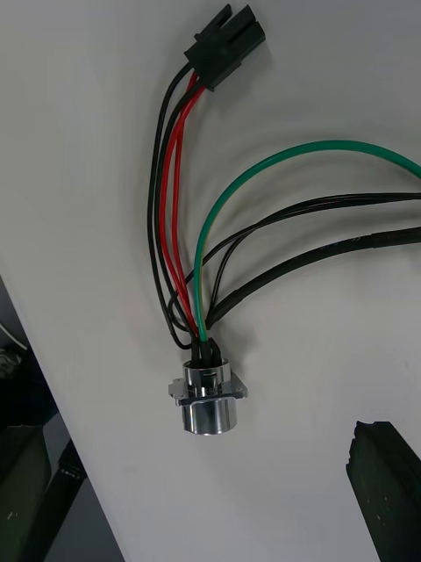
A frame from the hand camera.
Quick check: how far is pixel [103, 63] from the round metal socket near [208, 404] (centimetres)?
14.2 centimetres

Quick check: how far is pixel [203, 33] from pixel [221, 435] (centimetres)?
18.7 centimetres

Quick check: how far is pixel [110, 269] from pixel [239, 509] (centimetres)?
17.2 centimetres

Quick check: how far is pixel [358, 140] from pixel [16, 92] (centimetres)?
13.6 centimetres

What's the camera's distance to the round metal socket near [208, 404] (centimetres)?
14.8 centimetres

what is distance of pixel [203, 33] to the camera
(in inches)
4.4 inches

